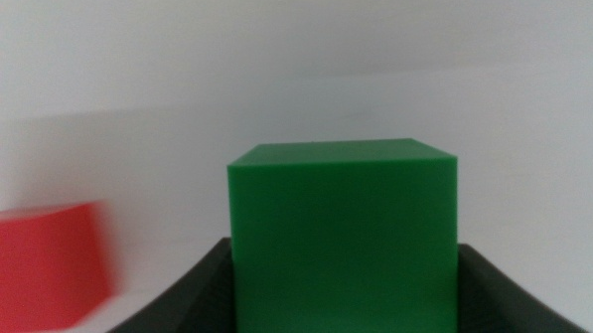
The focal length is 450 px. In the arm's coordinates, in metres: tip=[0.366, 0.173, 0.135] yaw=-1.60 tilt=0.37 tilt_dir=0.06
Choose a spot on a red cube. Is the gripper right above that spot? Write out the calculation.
Red cube: pixel (50, 266)
Spot straight below the gripper: (343, 273)
Offset right in the image ≈ -0.123 m
Offset up in the image ≈ -0.017 m
Image right, in the arm's axes = (cos(yaw), sin(yaw)) = (cos(-1.60), sin(-1.60)) = (-0.029, -1.000)
Image up, in the arm's axes = (-sin(yaw), cos(yaw)) = (1.000, -0.029)
Move = offset right × image right + offset up × image up = -0.123 × (-0.029, -1.000) + (-0.017) × (1.000, -0.029) = (-0.013, 0.123) m
New position = tip + move = (0.366, 0.173) + (-0.013, 0.123) = (0.353, 0.296) m
Length of the move = √((-0.013)² + 0.123²) = 0.124 m
Lined up (within 0.02 m)? 0.124 ≥ 0.02, so no
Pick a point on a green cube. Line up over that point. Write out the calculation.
Green cube: pixel (342, 235)
Spot straight below the gripper: (343, 273)
Offset right in the image ≈ 0.000 m
Offset up in the image ≈ 0.010 m
Image right, in the arm's axes = (cos(yaw), sin(yaw)) = (cos(-1.60), sin(-1.60)) = (-0.029, -1.000)
Image up, in the arm's axes = (-sin(yaw), cos(yaw)) = (1.000, -0.029)
Move = offset right × image right + offset up × image up = 0.000 × (-0.029, -1.000) + 0.010 × (1.000, -0.029) = (0.010, 0.000) m
New position = tip + move = (0.366, 0.173) + (0.010, 0.000) = (0.376, 0.173) m
Length of the move = √(0.010² + 0.000²) = 0.010 m
Lined up already (within 0.02 m)? 0.010 < 0.02, so yes
